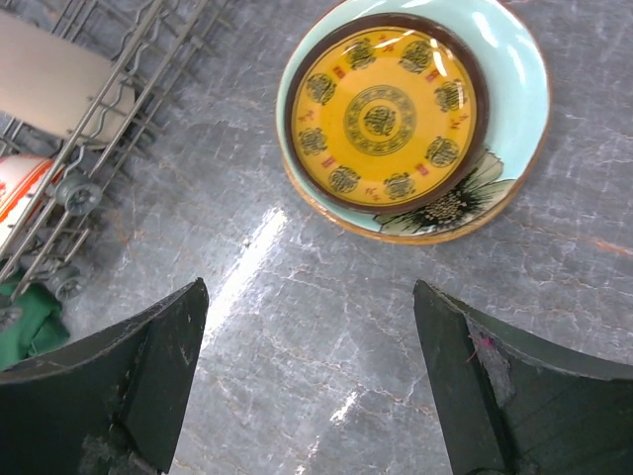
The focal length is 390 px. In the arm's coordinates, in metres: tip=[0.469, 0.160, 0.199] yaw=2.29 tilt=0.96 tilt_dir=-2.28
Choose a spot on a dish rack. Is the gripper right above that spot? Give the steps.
Dish rack: at (161, 34)
Where the gripper would land: (355, 280)
Offset right in the picture: about -0.187 m
Offset up in the picture: about 0.241 m
Picture right, in the arm's axes = (cos(yaw), sin(yaw)) = (cos(2.29), sin(2.29)) = (-0.659, 0.752)
Picture up, in the arm's axes = (-sin(yaw), cos(yaw)) = (-0.752, -0.659)
Move = offset right * picture right + offset up * picture up = -0.187 * (-0.659, 0.752) + 0.241 * (-0.752, -0.659) = (-0.058, -0.299) m
New position = tip + move = (0.469, 0.160) + (-0.058, -0.299) = (0.411, -0.139) m
Distance to move = sqrt((-0.058)^2 + (-0.299)^2) = 0.305 m
Lined up (within 0.02 m)? 0.305 >= 0.02, so no
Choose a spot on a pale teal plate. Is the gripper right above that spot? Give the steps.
Pale teal plate: at (506, 51)
Where the gripper would land: (355, 280)
Offset right in the picture: about 0.115 m
Offset up in the picture: about 0.164 m
Picture right, in the arm's axes = (cos(yaw), sin(yaw)) = (cos(2.29), sin(2.29)) = (-0.659, 0.752)
Picture up, in the arm's axes = (-sin(yaw), cos(yaw)) = (-0.752, -0.659)
Move = offset right * picture right + offset up * picture up = 0.115 * (-0.659, 0.752) + 0.164 * (-0.752, -0.659) = (-0.199, -0.022) m
New position = tip + move = (0.469, 0.160) + (-0.199, -0.022) = (0.270, 0.138) m
Distance to move = sqrt((-0.199)^2 + (-0.022)^2) = 0.200 m
Lined up (within 0.02 m)? 0.200 >= 0.02, so no
